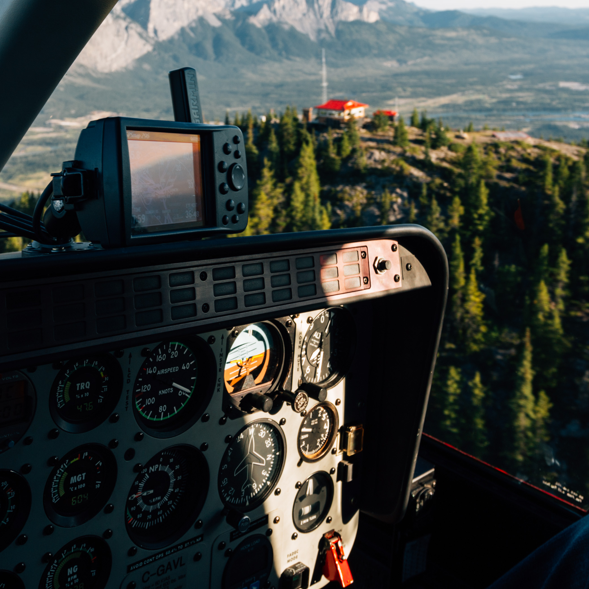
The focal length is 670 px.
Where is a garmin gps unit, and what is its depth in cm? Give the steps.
Location: (155, 181)
Edges: (55, 183), (245, 177)
Span in pixels = sqrt((245 - 55)^2 + (183 - 177)^2) = 190 px
True span: about 12.0 cm
Distance = focal length * true span / span in pixels = 670 * 12.0 / 190 = 42.3 cm
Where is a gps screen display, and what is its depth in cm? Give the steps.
Location: (164, 181)
Edges: (162, 133), (166, 231)
Span in pixels = sqrt((166 - 162)^2 + (231 - 133)^2) = 98 px
True span: about 6.3 cm
Distance = focal length * true span / span in pixels = 670 * 6.3 / 98 = 43.1 cm
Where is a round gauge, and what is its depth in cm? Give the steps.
Location: (166, 497)
Edges: (139, 545), (194, 448)
Span in pixels = sqrt((194 - 139)^2 + (545 - 448)^2) = 112 px
True span: about 8.7 cm
Distance = focal length * true span / span in pixels = 670 * 8.7 / 112 = 52.0 cm
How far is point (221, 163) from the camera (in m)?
0.460
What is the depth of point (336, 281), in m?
0.512
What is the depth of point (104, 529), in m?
0.484
